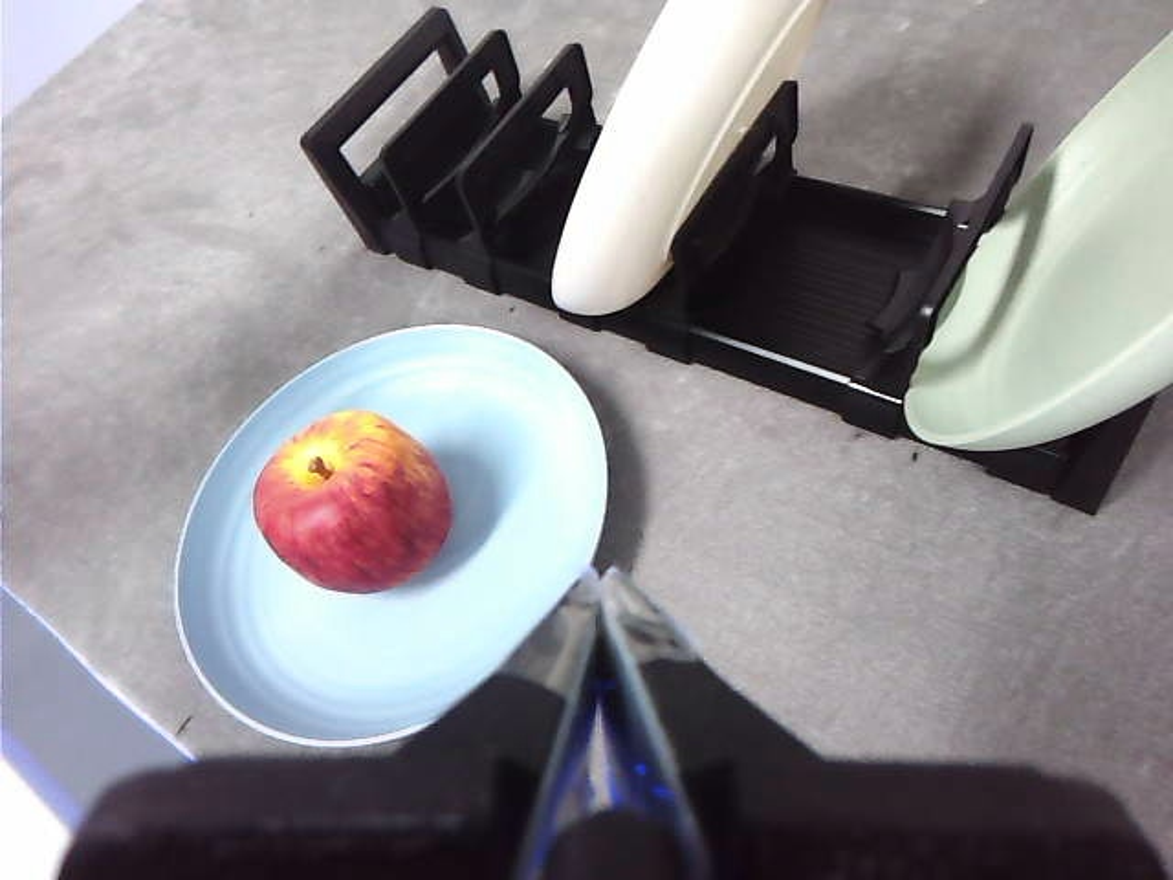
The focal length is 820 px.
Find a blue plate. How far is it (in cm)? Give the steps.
Position in the image: (319, 668)
Edges: (217, 697), (552, 361)
Span in the image = √((552 - 217)² + (697 - 361)²) = 474 px
Real span ≈ 20.0 cm
Distance = focal length · real span / span in the image = 820 · 20.0 / 474 = 34.6 cm
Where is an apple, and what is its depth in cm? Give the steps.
Position in the image: (352, 503)
Edges: (289, 440), (419, 570)
Span in the image = √((419 - 289)² + (570 - 440)²) = 184 px
Real span ≈ 7.4 cm
Distance = focal length · real span / span in the image = 820 · 7.4 / 184 = 33.0 cm
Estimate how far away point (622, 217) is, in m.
0.27
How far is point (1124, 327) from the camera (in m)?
0.26
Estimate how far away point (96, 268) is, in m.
0.55
